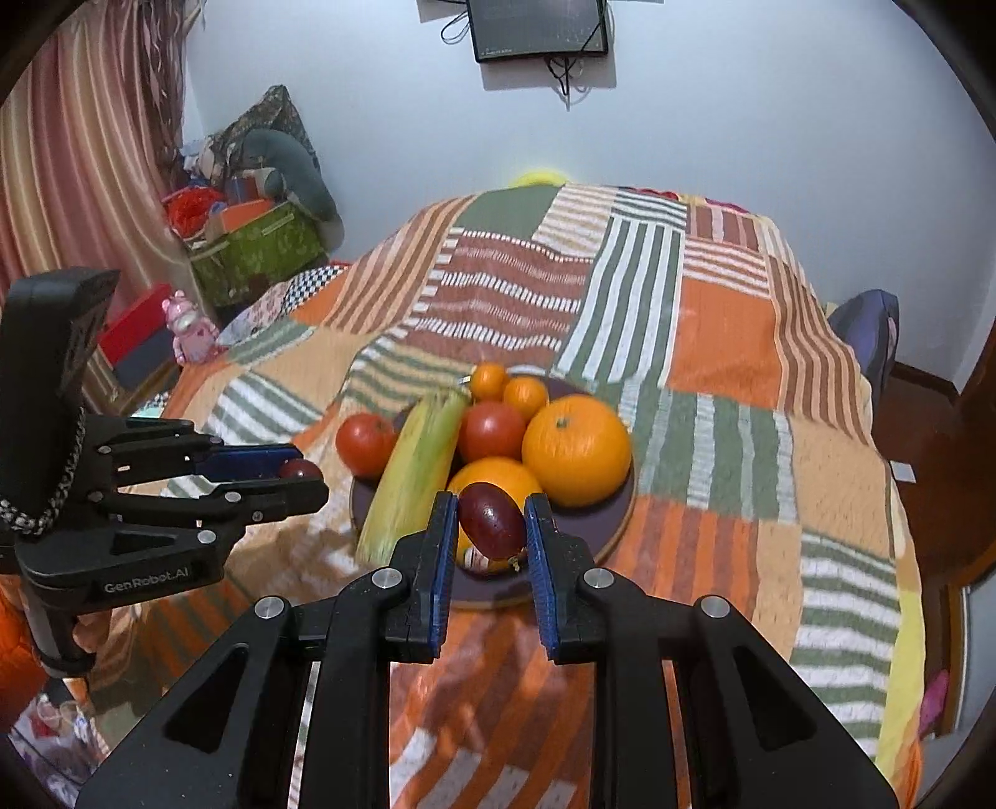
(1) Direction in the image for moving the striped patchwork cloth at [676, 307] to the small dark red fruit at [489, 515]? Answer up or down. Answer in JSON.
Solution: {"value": "down"}
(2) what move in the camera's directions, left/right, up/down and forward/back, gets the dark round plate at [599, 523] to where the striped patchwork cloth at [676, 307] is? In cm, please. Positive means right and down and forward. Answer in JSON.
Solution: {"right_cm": 13, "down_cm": -17, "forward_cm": 15}
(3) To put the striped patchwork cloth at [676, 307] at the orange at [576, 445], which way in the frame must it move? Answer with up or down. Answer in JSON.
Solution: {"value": "down"}
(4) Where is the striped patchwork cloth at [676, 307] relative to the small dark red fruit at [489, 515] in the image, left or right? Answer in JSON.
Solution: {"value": "right"}
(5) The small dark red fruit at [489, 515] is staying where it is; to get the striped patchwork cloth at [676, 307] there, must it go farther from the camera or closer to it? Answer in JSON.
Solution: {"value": "closer"}
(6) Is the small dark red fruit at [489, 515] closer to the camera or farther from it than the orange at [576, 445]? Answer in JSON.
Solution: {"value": "closer"}
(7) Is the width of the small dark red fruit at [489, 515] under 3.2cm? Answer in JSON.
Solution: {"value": true}
